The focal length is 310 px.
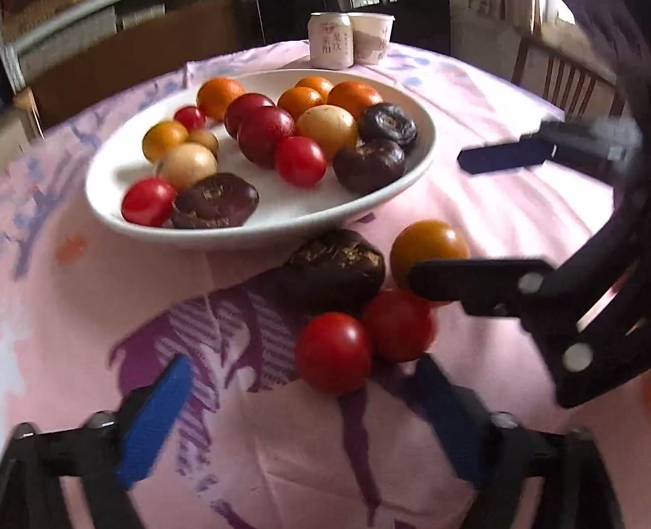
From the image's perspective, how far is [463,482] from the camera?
8.7 centimetres

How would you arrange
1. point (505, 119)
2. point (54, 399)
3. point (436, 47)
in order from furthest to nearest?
point (436, 47)
point (505, 119)
point (54, 399)

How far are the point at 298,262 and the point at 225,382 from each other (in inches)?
2.34

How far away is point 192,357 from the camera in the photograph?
124 millimetres

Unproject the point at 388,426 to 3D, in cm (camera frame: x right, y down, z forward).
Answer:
(2.6, 6.2, 10.5)

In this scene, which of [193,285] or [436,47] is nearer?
[193,285]

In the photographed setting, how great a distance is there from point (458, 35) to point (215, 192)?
67.63 inches

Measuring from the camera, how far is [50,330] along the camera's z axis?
0.412 feet

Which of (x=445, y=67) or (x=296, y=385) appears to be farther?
(x=445, y=67)

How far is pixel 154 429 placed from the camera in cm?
7.1

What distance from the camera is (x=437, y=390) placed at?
9.2 centimetres

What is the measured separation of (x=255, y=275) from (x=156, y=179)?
7.6 centimetres

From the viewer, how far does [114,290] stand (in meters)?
0.145

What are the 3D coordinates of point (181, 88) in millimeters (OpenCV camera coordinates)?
(-206, -263, 362)

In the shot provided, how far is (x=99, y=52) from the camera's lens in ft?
2.078

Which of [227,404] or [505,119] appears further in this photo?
[505,119]

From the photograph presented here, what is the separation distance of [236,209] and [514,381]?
0.153 meters

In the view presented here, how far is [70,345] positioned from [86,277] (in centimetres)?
4.8

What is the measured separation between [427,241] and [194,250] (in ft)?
0.402

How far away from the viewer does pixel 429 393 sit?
9.7cm

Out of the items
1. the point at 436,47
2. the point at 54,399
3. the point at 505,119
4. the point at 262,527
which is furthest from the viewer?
the point at 436,47

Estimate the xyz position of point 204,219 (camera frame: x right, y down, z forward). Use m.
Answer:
(-0.056, -0.021, 0.135)

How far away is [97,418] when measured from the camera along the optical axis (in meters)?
0.060
